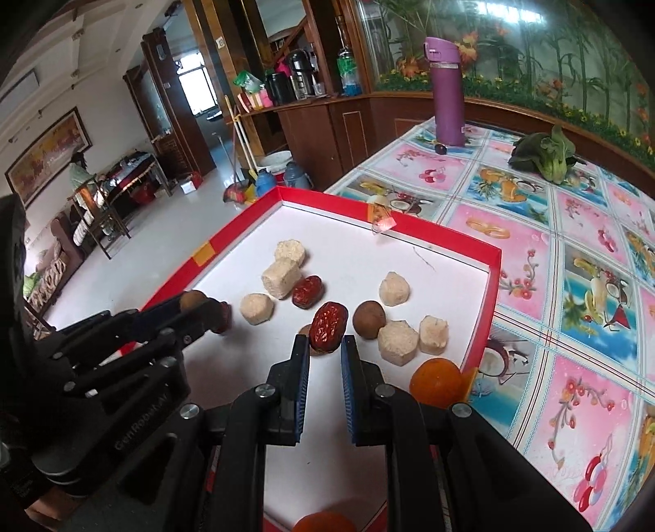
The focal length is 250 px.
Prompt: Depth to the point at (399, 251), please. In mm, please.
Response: About 227 mm.

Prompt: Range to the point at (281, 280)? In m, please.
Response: About 0.196 m.

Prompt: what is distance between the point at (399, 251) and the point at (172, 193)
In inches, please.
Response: About 147.0 in.

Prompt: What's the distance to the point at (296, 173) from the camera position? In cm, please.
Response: About 150.5 cm.

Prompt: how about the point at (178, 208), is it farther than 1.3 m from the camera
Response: Yes.

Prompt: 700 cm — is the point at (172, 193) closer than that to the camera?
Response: Yes.

